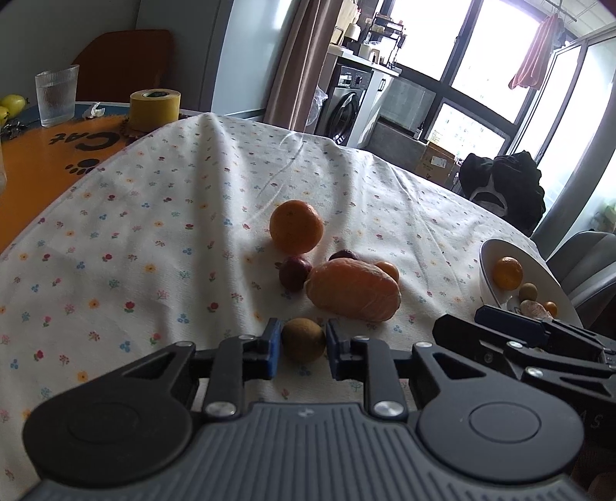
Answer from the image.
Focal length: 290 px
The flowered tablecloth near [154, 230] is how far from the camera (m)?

0.20 m

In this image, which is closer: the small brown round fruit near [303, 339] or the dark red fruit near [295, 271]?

the small brown round fruit

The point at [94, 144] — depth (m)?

0.29 m

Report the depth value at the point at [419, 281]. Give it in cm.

25 cm

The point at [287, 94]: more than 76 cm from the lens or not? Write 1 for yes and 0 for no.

1

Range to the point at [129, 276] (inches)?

7 in

